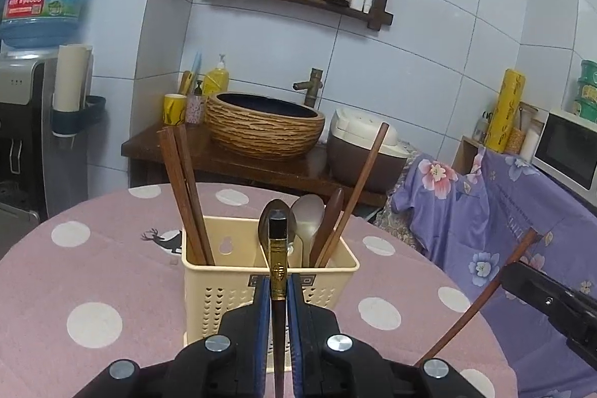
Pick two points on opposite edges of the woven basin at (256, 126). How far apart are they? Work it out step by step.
Physical span ~ 34.2 cm
Edges: (205, 116), (318, 138)
Span in pixels = sqrt((318 - 205)**2 + (138 - 116)**2) = 115 px
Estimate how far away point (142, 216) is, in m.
0.507
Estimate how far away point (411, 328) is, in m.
0.397
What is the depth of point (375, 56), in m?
1.107
